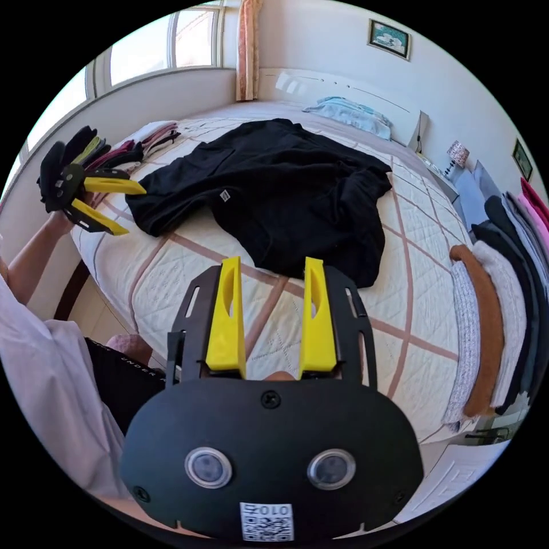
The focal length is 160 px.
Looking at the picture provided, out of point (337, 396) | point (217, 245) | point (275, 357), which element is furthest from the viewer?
point (217, 245)

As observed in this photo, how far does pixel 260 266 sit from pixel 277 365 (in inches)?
4.71

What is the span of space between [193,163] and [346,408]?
1.598 feet

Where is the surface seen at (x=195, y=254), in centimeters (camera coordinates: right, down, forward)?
(-11.5, -3.8, 21.5)

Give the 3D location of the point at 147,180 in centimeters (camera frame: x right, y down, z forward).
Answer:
(-31.1, -24.2, 27.2)

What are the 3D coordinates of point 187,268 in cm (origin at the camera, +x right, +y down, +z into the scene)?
(-12.3, -1.6, 20.6)

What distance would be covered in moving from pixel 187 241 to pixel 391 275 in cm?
32.9

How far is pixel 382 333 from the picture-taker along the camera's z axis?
179 mm

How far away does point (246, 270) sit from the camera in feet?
0.685

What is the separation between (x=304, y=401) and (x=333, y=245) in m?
0.210

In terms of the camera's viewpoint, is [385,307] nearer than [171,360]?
No

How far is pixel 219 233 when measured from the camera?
0.762 ft

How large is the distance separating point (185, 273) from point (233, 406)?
20.2 cm

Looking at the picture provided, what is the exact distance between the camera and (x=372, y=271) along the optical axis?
206mm

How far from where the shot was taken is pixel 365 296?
20.0cm

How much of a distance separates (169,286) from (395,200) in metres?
0.550

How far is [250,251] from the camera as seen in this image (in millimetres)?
212

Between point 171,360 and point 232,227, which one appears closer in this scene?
point 171,360

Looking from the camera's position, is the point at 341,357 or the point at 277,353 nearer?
the point at 341,357

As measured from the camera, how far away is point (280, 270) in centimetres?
20.5

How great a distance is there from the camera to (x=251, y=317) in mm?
184

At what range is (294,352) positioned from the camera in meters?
0.170

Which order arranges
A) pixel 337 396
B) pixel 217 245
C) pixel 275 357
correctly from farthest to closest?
pixel 217 245
pixel 275 357
pixel 337 396
